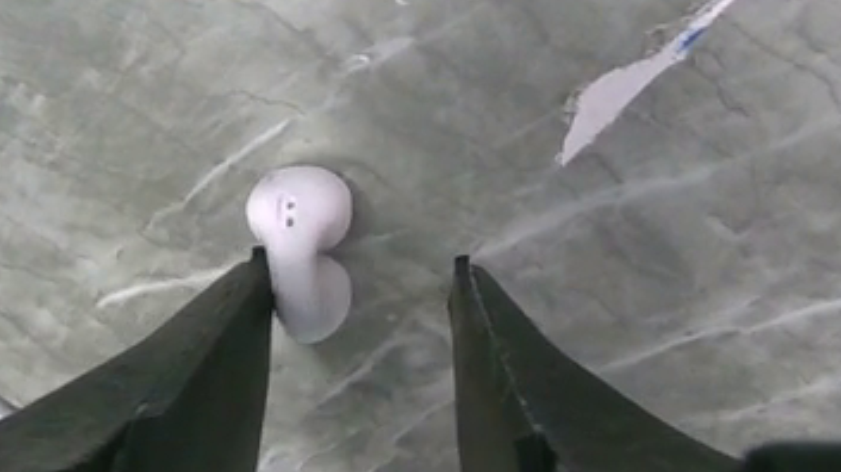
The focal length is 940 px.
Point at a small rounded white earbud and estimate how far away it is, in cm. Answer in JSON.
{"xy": [303, 203], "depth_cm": 14.7}
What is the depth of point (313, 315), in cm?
15.4
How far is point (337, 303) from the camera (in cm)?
15.5
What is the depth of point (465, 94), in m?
0.14
